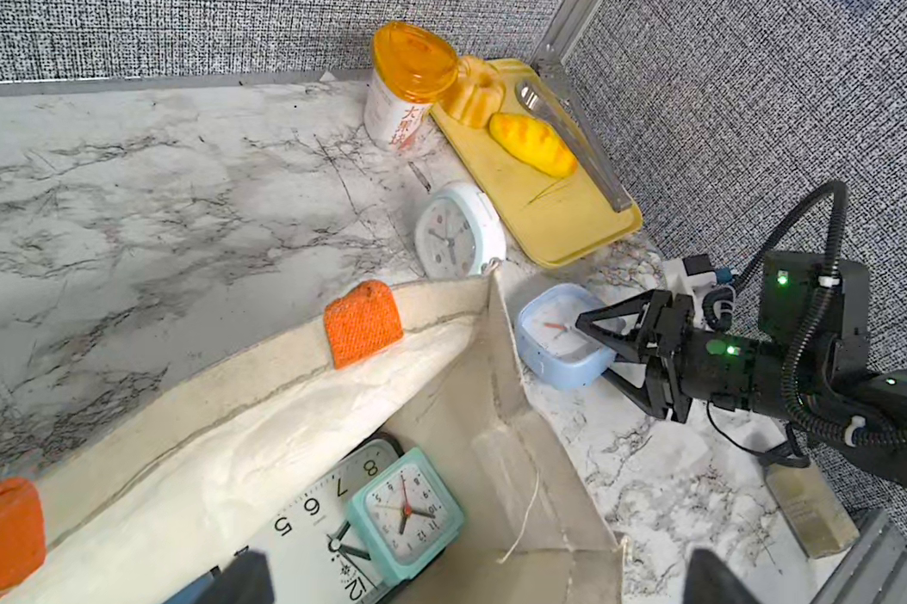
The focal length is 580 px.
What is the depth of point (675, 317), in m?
0.486
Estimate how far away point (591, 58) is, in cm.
85.7
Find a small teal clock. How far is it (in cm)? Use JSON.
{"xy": [405, 510], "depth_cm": 38.6}
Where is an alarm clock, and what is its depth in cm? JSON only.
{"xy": [456, 234], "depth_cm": 53.6}
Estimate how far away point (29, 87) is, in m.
0.507
